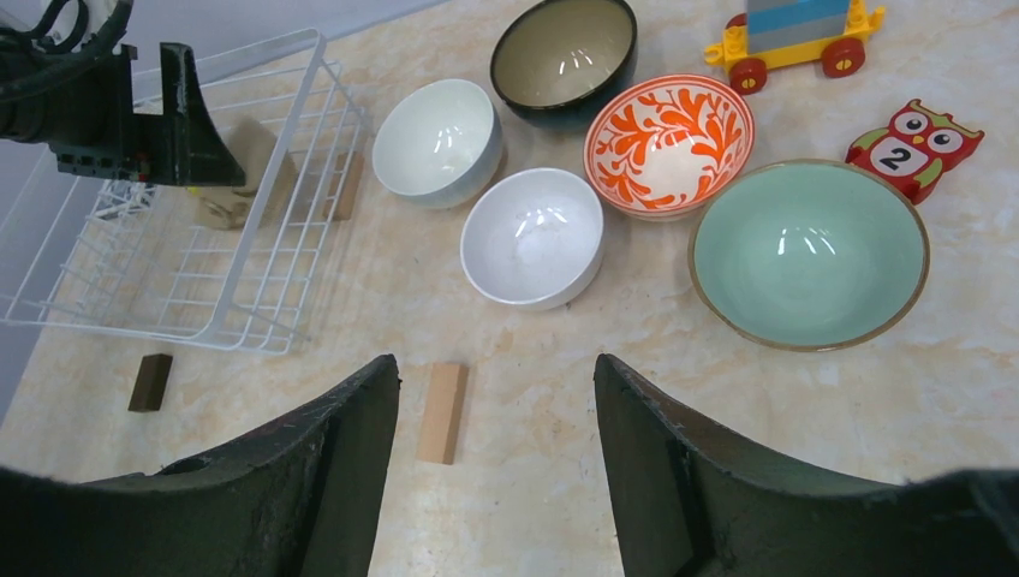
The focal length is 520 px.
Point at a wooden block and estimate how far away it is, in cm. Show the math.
Pixel: (447, 387)
Edge pixels: (434, 462), (451, 365)
Apparent size = sqrt((451 - 434)^2 + (462 - 365)^2) = 98 px
Physical size ≈ 7.3 cm
Distance from the camera = focal length * physical size / apparent size = 520 * 7.3 / 98 = 38.7 cm
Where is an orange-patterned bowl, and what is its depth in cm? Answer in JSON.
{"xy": [669, 135], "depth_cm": 40.0}
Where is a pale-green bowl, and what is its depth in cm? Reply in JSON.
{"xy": [808, 259], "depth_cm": 33.2}
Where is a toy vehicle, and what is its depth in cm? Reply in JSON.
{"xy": [787, 33], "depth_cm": 37.3}
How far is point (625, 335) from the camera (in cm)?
37.8
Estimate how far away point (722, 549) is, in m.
0.06
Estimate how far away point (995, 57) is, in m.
0.35
